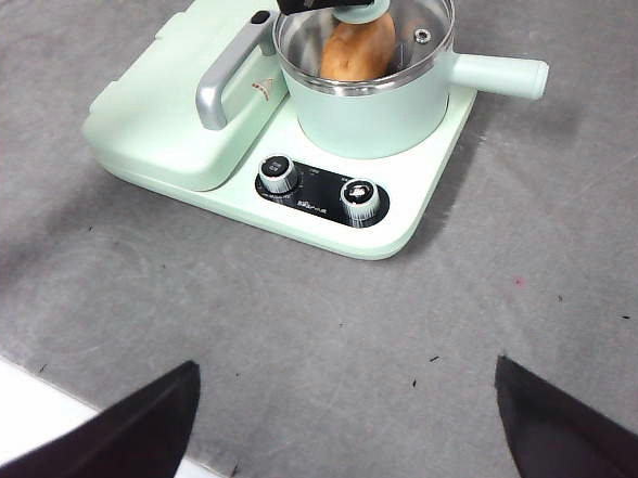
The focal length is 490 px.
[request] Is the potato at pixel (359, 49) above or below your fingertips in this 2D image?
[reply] above
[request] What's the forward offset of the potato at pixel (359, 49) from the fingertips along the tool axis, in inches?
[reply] approx. 14.2 inches
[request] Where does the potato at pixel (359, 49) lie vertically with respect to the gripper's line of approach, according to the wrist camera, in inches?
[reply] up: 3.5 inches
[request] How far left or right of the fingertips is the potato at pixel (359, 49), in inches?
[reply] right: 0.4 inches
